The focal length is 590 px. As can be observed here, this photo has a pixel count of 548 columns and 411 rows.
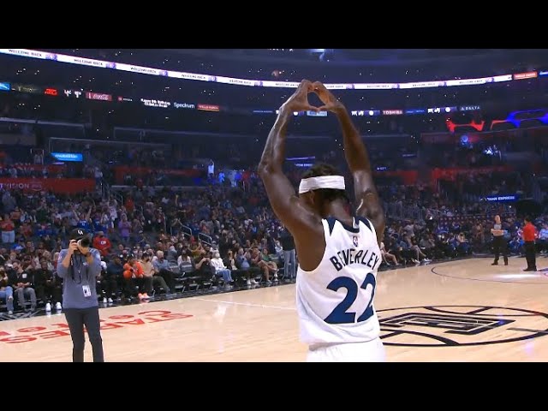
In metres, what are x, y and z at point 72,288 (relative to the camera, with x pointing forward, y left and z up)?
(5.22, 1.78, -0.73)

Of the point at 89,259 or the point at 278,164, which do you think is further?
the point at 89,259

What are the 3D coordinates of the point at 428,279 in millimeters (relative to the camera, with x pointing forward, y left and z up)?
(13734, -3596, -1723)

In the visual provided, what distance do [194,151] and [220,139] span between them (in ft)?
5.88

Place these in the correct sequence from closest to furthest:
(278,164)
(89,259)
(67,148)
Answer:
(278,164) < (89,259) < (67,148)

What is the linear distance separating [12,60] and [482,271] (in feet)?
56.6

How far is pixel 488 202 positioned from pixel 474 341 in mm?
21713

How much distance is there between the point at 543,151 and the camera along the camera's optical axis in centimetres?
2925

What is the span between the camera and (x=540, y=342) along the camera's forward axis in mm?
6738

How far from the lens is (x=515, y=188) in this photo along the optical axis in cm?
2773

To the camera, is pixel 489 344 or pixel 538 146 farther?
pixel 538 146

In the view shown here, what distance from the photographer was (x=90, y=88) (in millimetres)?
24922

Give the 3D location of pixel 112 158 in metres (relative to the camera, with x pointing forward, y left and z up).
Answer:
(23.14, 6.33, 1.83)

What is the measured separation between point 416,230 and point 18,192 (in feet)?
42.2

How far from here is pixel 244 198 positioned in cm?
2288

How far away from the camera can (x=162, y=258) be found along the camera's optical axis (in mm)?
12797

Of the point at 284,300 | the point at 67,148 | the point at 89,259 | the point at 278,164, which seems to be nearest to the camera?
the point at 278,164

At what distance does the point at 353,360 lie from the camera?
216 centimetres

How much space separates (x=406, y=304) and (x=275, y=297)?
2692mm

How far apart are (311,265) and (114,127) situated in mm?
24479

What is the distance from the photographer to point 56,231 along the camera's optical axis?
15453 millimetres

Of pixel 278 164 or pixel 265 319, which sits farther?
pixel 265 319

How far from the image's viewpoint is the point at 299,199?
2.13 m
